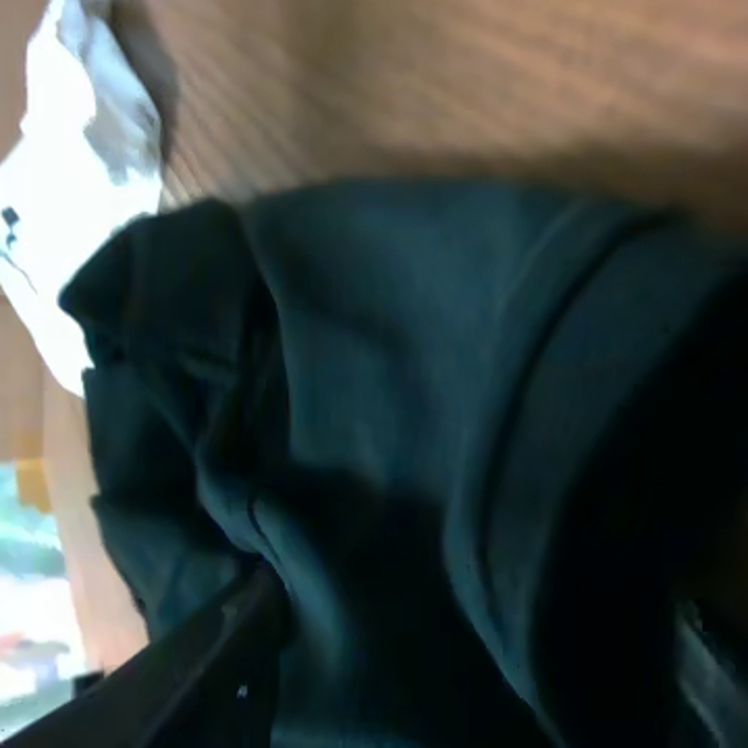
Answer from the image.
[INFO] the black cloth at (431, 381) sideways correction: Left 0.6 centimetres.
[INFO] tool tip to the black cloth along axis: 4.8 centimetres.
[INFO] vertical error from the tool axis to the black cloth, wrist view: Up 1.4 centimetres.
